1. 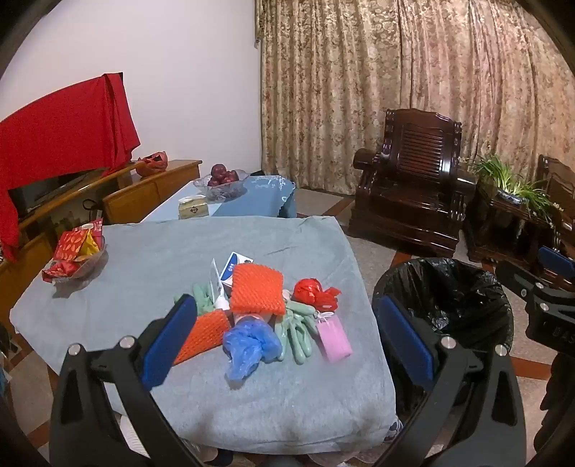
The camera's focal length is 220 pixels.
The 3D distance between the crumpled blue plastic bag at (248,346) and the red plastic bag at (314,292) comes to 168 mm.
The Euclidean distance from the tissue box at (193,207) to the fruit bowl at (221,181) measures 222 mm.
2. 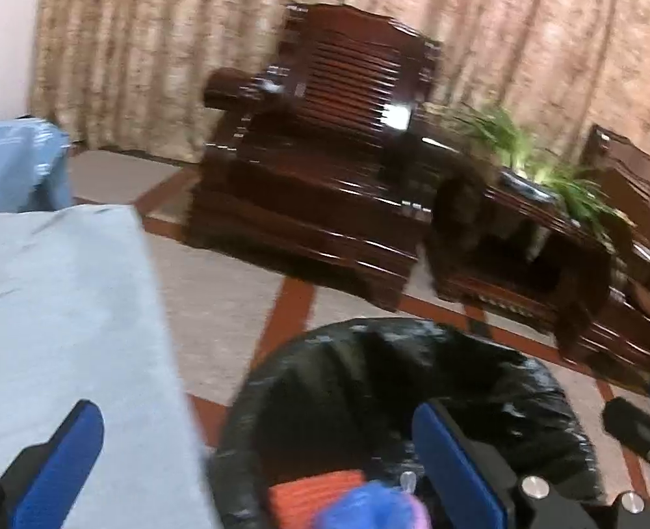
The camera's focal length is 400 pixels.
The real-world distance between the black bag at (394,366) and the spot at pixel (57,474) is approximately 342 mm.
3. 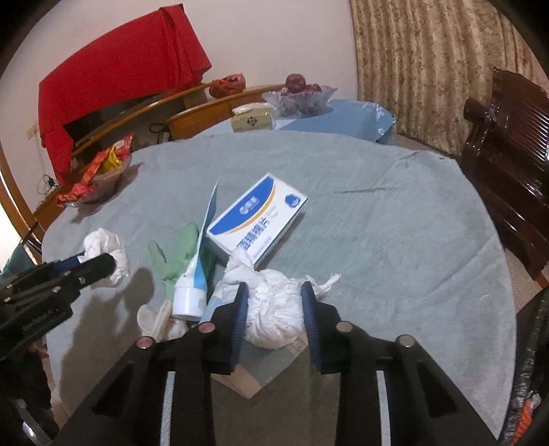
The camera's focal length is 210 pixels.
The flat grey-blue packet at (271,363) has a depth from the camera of 116 mm.
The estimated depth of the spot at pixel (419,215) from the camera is 210 mm.
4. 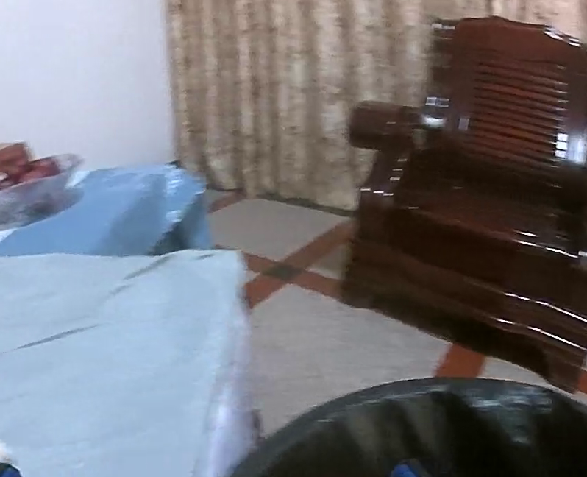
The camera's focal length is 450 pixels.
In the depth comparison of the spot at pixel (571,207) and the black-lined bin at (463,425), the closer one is the black-lined bin at (463,425).
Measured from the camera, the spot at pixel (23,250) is 654 mm away.
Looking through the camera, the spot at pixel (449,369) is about 1154 mm away.
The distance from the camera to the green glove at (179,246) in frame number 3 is 232 mm.
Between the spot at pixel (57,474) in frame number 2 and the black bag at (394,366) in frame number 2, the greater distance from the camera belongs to the black bag at (394,366) in frame number 2.
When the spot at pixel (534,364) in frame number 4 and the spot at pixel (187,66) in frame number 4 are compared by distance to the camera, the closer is the spot at pixel (534,364) in frame number 4.
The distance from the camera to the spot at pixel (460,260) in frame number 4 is 1199 mm.
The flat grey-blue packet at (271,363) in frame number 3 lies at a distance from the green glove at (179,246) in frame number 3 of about 175 mm.
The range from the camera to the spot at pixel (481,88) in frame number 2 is 1670 mm.
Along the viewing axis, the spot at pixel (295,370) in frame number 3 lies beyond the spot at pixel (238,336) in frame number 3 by 44 mm.
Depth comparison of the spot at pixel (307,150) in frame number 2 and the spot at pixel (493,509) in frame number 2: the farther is the spot at pixel (307,150) in frame number 2.
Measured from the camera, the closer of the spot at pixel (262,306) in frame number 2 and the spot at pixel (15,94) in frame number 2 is the spot at pixel (262,306) in frame number 2.
